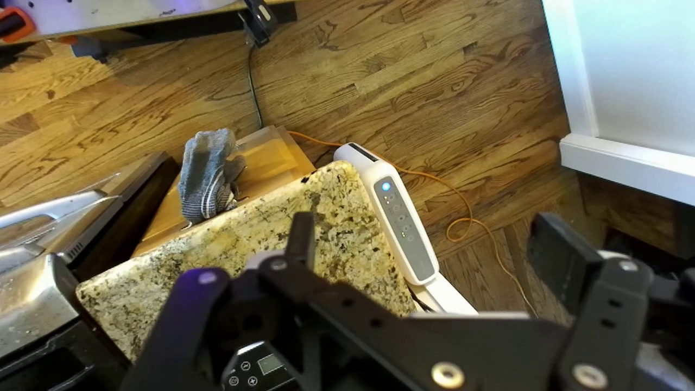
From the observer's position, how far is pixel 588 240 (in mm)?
2066

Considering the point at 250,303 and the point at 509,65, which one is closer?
the point at 250,303

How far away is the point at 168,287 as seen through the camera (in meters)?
0.576

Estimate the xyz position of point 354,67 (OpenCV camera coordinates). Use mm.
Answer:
(16, -495, 1530)

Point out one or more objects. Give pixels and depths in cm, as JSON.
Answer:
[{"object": "granite counter", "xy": [347, 227], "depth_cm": 62.7}]

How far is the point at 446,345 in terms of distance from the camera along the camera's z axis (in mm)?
77

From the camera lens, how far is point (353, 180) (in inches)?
23.87

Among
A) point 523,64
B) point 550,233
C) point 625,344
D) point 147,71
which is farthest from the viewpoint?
point 523,64

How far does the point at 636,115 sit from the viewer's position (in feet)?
4.908

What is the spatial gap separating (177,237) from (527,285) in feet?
6.326

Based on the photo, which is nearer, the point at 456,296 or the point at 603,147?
the point at 456,296

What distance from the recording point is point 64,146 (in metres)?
1.356

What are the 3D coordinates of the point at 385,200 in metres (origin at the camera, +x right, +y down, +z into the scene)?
(0.101, 0.012, 1.151)

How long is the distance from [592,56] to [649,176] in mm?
505

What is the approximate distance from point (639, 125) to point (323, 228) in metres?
1.478

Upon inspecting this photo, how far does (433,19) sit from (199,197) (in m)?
1.279

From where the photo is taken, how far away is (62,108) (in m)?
1.326

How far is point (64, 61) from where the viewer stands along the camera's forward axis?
4.239 ft
